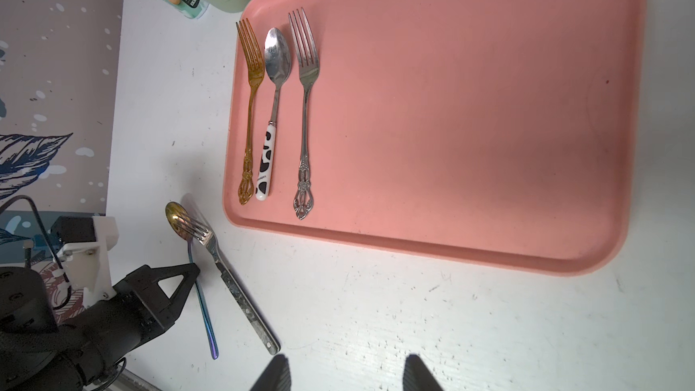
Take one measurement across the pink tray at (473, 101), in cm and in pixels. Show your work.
Physical size ≈ 39.1 cm
Edge pixels: (232, 97), (634, 128)
Size in the image = sqrt((634 - 232)^2 + (128 - 97)^2) = 403 px
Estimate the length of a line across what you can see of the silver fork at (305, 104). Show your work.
Physical size ≈ 21.5 cm
Edge pixels: (303, 9), (308, 213)
Size in the image = sqrt((308 - 303)^2 + (213 - 9)^2) = 204 px
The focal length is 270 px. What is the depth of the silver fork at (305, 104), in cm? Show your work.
Depth = focal length * physical size / size in the image = 270 * 21.5 / 204 = 28.5 cm
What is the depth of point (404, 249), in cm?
25.0
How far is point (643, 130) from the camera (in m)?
0.181
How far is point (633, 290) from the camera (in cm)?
18.0
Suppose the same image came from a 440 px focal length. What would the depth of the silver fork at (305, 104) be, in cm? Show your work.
Depth = focal length * physical size / size in the image = 440 * 21.5 / 204 = 46.4 cm
